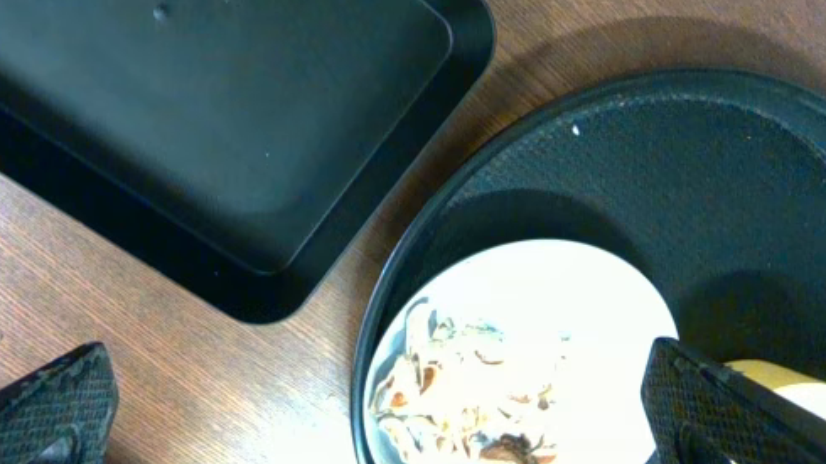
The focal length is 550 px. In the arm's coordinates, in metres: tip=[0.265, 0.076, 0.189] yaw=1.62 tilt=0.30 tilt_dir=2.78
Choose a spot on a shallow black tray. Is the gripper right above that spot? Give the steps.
Shallow black tray: at (201, 46)
Spot straight below the gripper: (337, 171)
Error right in the picture ~ -0.067 m
Error up in the picture ~ 0.063 m
Picture right, in the arm's axes = (cos(yaw), sin(yaw)) = (cos(1.62), sin(1.62)) = (-0.049, 0.999)
Picture up, in the arm's axes = (-sin(yaw), cos(yaw)) = (-0.999, -0.049)
Move = error right * picture right + error up * picture up = -0.067 * (-0.049, 0.999) + 0.063 * (-0.999, -0.049) = (-0.060, -0.070) m
Target = tip + move = (0.265, 0.076) + (-0.060, -0.070) = (0.205, 0.006) m
Length of the move = sqrt((-0.060)**2 + (-0.070)**2) = 0.092 m
Lined up (within 0.02 m)? 0.092 >= 0.02, so no
